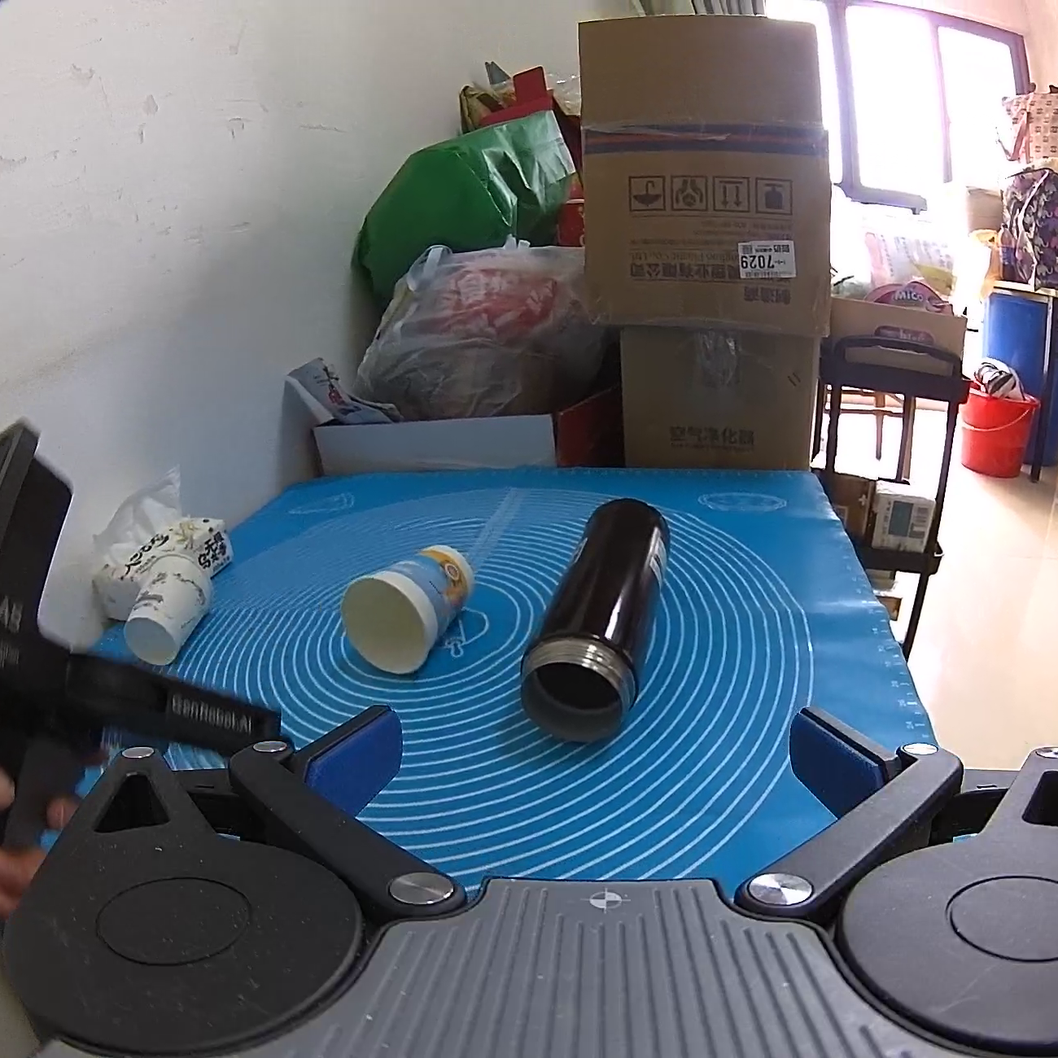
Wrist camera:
Where the black flask is the reference, is the cream paper cup at <397, 611> right or left of it in the photo?
Answer:
Left.
With fingers that open to 3.8cm, is the black flask narrow enough for the gripper to close around it? Yes or no?
Answer:
No.
To get the white box at <903, 516> over to the black flask, would it have to move closer to the camera or farther from the camera?
Answer:
Closer.
To get to the black flask, must the white box at <903, 516> move right or left in the picture?
Answer:
Left.
The printed white paper cup at <171, 604> stays where it is. Does the cream paper cup at <397, 611> need to be moved left or right to reach it?
Answer:
Left.
